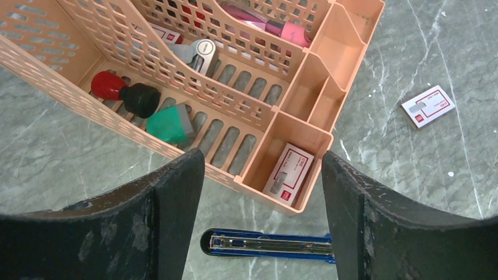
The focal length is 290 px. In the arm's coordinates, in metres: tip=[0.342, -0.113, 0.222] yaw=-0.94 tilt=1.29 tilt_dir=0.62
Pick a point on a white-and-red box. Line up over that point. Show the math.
White-and-red box: at (289, 174)
Where the gripper would land: (260, 195)
Error right in the image: about 0.034 m
Error up in the image: about 0.035 m
Image right, in the arm's axes = (cos(yaw), sin(yaw)) = (cos(-0.94), sin(-0.94)) = (0.590, -0.808)
Image up, in the arm's axes = (-sin(yaw), cos(yaw)) = (0.808, 0.590)
Move = error right * image right + error up * image up = 0.034 * (0.590, -0.808) + 0.035 * (0.808, 0.590) = (0.048, -0.007) m
Goal = tip + move = (0.342, -0.113) + (0.048, -0.007) = (0.390, -0.120) m
Distance to move = sqrt(0.048^2 + (-0.007)^2) = 0.049 m
Lined up already (within 0.02 m)? 0.049 >= 0.02, so no
